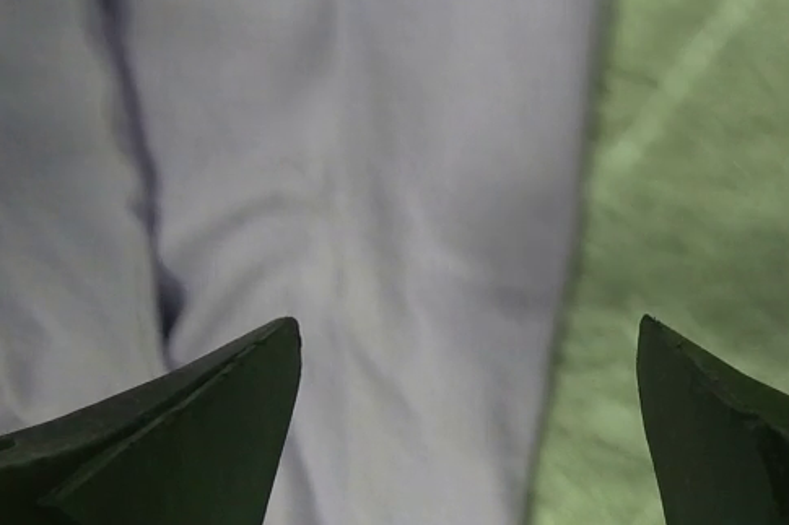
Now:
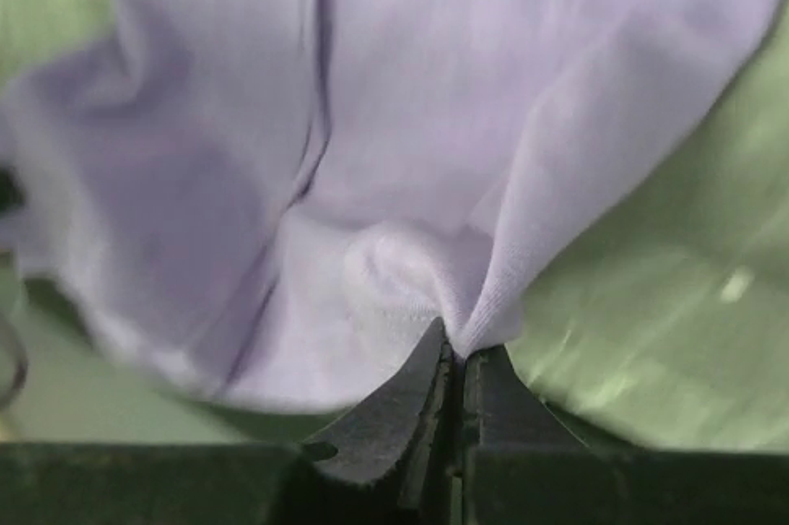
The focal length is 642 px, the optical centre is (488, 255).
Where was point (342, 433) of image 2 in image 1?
on the gripper
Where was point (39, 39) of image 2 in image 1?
out of view
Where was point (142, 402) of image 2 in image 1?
out of view
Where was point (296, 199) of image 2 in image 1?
out of view
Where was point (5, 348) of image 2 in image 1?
out of view
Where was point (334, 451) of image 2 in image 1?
on the gripper
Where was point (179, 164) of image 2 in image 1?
out of view
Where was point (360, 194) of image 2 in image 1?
out of view
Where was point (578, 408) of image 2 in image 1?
out of view
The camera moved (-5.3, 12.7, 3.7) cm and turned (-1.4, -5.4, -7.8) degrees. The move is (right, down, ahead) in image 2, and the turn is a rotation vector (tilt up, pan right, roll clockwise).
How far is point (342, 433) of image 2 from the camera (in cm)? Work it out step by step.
In image 1: it moves with the camera, so can't triangulate
Depth by eye: about 8.2 cm
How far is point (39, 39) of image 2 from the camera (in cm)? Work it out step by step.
In image 1: out of view, so can't triangulate
Depth by eye: about 32.3 cm
